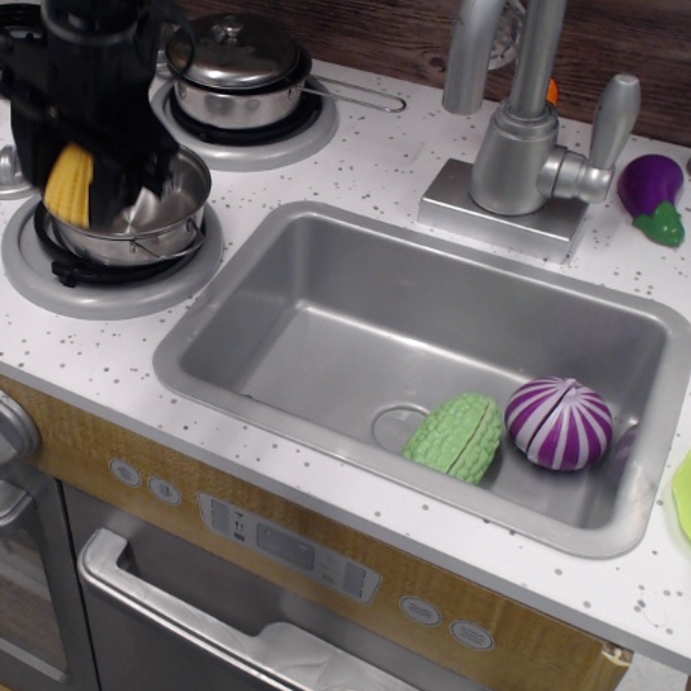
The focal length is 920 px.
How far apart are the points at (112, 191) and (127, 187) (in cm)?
0.8
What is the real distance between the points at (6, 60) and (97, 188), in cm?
7.3
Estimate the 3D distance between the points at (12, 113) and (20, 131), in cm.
0.9
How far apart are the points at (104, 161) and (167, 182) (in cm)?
3.0
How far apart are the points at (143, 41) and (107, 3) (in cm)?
4.4
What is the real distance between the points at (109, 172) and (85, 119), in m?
0.025
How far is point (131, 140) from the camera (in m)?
0.405
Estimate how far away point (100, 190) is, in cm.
43.2
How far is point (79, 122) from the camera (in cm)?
43.0
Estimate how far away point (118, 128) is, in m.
0.407
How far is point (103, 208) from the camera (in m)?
0.441
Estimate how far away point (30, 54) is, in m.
0.423
